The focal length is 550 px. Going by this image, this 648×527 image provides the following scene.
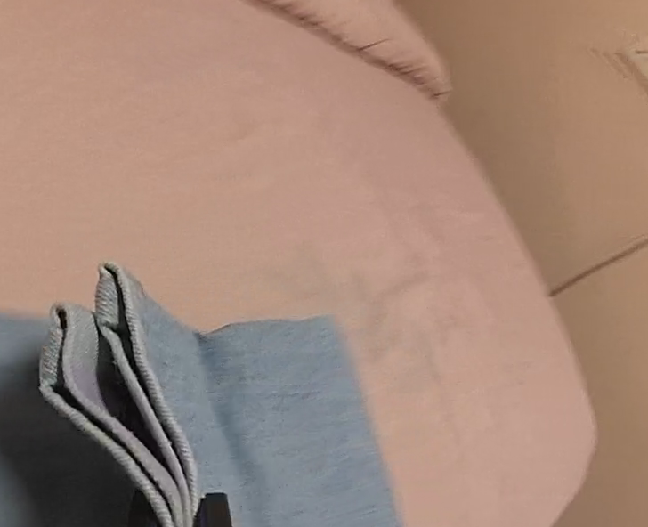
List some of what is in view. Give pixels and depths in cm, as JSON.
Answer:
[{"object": "stacked leg hems", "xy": [115, 378], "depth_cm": 11.3}]

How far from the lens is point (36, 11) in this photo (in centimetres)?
31.7

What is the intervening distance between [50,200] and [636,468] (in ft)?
3.95

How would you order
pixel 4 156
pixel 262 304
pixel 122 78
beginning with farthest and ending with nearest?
pixel 122 78 > pixel 262 304 > pixel 4 156

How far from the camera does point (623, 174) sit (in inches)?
42.17

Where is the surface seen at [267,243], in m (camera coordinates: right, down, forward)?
(-0.034, -0.012, 0.332)

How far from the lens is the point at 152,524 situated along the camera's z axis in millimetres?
97

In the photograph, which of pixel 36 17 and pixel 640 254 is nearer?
pixel 36 17

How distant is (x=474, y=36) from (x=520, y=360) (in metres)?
1.02

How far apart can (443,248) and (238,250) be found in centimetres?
29.8

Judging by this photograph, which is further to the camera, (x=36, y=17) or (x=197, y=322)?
(x=36, y=17)

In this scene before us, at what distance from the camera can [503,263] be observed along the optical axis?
694 mm

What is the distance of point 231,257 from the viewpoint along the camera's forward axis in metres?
0.30

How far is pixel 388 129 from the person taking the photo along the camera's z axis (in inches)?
25.75

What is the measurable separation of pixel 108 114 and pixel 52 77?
4.3 centimetres

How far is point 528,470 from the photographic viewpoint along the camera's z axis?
440 millimetres

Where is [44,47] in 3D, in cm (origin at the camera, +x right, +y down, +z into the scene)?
(-16.6, -14.7, 29.9)

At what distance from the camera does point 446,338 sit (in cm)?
44.0
